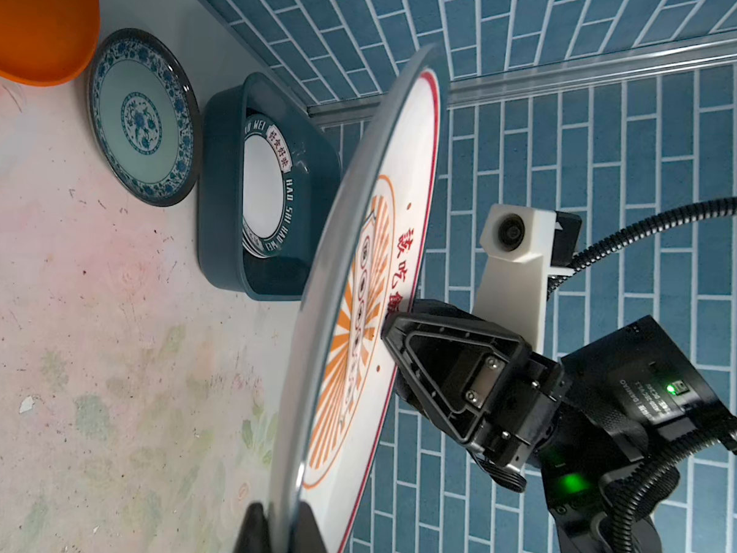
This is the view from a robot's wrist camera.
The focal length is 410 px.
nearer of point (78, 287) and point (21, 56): point (21, 56)
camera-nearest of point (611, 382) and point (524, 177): point (611, 382)
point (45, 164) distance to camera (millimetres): 272
